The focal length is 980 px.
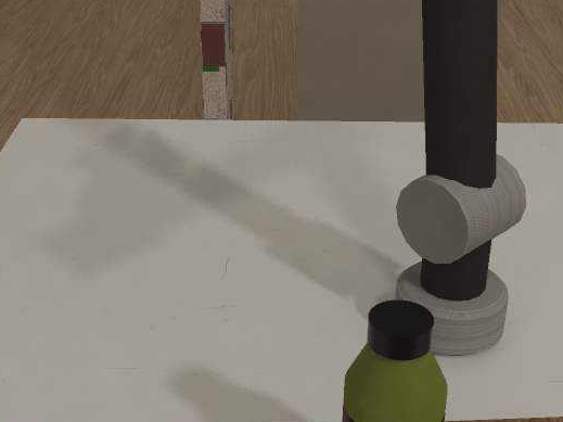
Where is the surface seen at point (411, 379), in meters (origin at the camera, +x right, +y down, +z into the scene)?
(0.059, 0.077, 0.449)

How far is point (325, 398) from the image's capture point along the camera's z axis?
59.7cm

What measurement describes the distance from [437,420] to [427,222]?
169 mm

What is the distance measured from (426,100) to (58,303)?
0.294m

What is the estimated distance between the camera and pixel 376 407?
452mm

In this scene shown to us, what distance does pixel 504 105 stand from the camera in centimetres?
268.7

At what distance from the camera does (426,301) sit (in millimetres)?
629

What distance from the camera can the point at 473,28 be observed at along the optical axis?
55.5 centimetres

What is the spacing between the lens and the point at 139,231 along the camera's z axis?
77.4cm

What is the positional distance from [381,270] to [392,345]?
0.932 feet

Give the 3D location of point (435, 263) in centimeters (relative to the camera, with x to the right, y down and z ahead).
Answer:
(9.5, 3.2, 61.0)

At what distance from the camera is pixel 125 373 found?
2.019 feet

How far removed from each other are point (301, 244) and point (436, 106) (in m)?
0.213

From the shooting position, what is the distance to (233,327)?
2.170 ft

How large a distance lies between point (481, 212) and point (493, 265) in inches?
6.10

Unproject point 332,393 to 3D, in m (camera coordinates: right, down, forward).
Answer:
(0.031, 0.112, 0.601)

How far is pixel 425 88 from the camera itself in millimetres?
585
